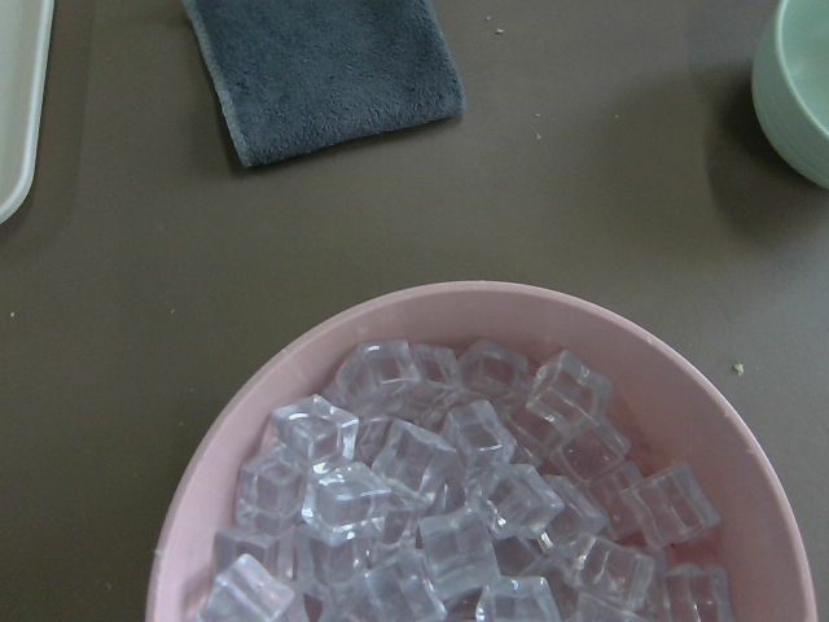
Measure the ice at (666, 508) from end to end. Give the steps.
Real size ≈ 2.7 cm
Edge pixels: (640, 523), (702, 490)
Size in pixels = √((702 - 640)² + (523 - 490)²) = 70 px
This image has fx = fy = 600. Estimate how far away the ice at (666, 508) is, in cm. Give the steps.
Depth = focal length · real size / size in pixels = 600 · 2.7 / 70 = 23.1 cm
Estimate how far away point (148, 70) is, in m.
0.323
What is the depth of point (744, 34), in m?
0.350
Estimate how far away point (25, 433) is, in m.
0.277
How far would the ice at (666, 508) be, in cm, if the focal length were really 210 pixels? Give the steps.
Depth = focal length · real size / size in pixels = 210 · 2.7 / 70 = 8.1 cm
